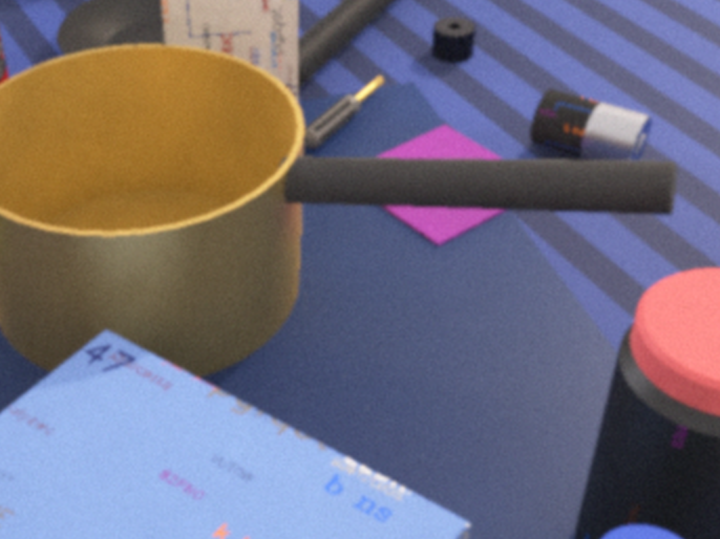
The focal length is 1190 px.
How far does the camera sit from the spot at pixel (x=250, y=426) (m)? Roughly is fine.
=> It's 0.48m away.
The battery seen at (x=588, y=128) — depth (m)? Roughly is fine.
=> 0.71m.
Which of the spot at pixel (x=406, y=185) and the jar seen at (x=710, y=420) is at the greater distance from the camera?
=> The spot at pixel (x=406, y=185), it's more distant.
